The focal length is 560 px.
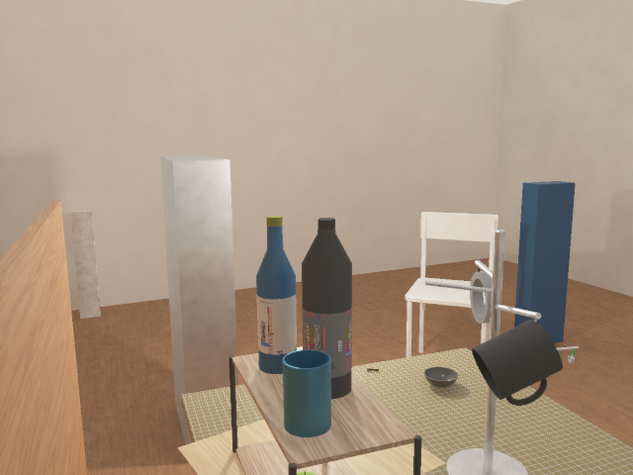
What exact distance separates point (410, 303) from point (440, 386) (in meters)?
1.445

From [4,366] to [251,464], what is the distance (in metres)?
0.684

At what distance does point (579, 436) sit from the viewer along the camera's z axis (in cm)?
123.7

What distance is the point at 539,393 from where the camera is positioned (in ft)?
2.933

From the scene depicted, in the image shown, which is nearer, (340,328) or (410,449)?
(340,328)

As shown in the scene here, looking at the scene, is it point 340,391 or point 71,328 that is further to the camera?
point 71,328

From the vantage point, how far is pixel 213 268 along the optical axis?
6.989 feet

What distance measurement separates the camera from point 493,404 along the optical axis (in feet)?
3.481

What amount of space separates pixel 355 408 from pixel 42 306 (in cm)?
52.7

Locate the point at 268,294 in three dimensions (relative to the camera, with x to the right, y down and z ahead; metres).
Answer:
(-0.090, 0.107, 1.042)

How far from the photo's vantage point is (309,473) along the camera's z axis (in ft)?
3.268

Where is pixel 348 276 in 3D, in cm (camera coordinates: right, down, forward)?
(5.5, 6.7, 94.6)

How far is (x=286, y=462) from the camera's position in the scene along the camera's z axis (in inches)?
44.74

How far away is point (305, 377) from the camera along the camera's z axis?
82.8 cm

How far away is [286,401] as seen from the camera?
2.803 ft

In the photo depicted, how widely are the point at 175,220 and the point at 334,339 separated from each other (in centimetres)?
126.9

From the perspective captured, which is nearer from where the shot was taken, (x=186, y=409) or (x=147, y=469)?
(x=186, y=409)
